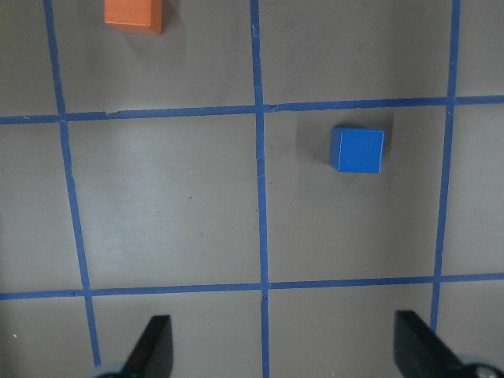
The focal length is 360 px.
How far left or right of the fingertips is the blue block near x=356, y=147?
1) 10.4 cm to the left 2) 10.4 cm to the right
Answer: 2
Tool tip moves 10 cm along its heading. Still short of the blue block near x=356, y=147 afterwards?
1) Yes 2) No
Answer: 1
